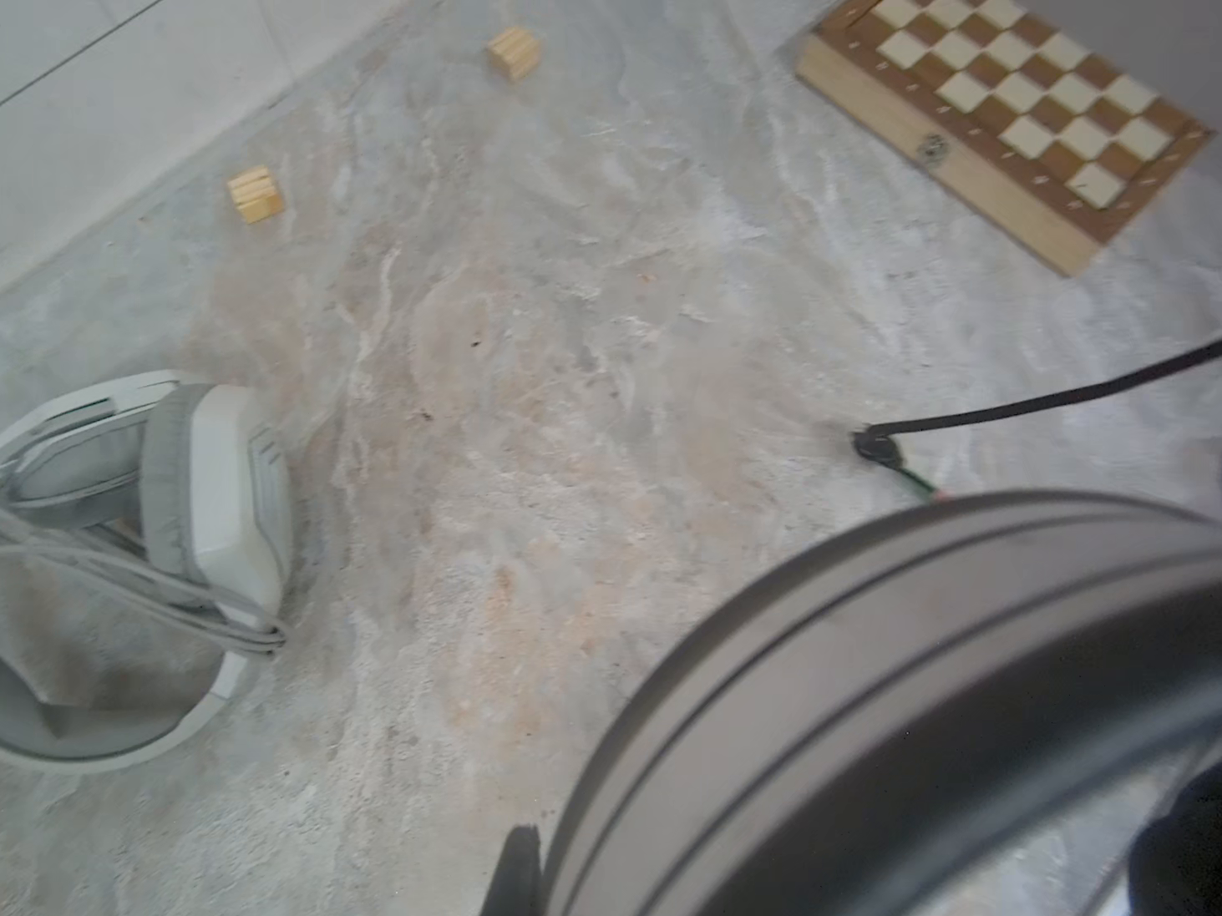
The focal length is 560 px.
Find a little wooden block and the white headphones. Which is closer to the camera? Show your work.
Little wooden block: at (514, 47), depth ≈ 43.3 cm
White headphones: at (153, 447), depth ≈ 25.5 cm
Depths: 25.5 < 43.3
Closer to the camera: white headphones
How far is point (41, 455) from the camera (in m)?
0.277
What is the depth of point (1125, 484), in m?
0.341
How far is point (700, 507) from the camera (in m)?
0.347
